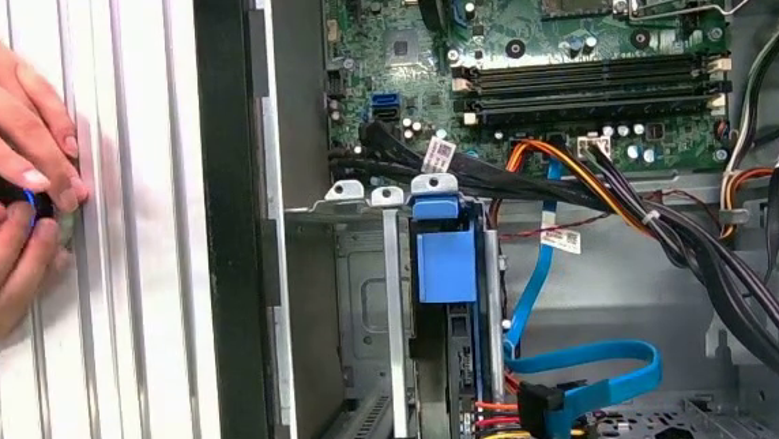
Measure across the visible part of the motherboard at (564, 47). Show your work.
Actual size ≈ 24.6 cm
Edges: (327, 47), (727, 47)
Size in pixels = 727 − 327 = 400 px
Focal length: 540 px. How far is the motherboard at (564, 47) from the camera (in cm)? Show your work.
Distance = focal length × actual size ÷ size in pixels = 540 × 24.6 ÷ 400 = 33.2 cm
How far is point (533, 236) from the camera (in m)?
0.346
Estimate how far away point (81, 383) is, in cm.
39.4
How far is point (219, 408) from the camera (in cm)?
19.6
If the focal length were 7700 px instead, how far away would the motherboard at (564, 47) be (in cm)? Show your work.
Distance = focal length × actual size ÷ size in pixels = 7700 × 24.6 ÷ 400 = 473.6 cm
